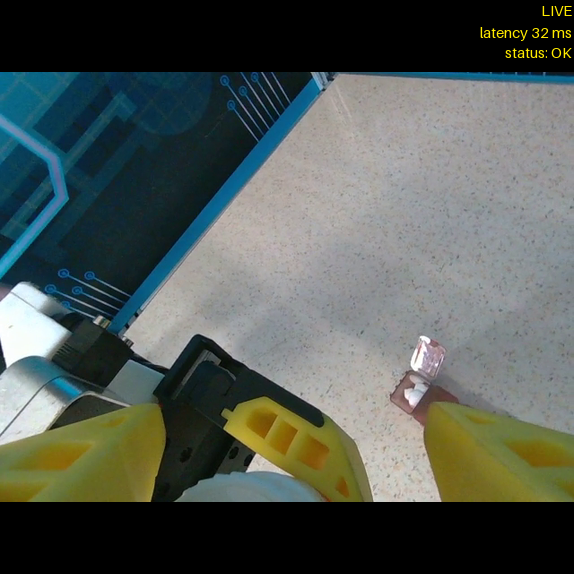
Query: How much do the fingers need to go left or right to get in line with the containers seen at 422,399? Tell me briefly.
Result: 12.7 centimetres to the right, approximately.
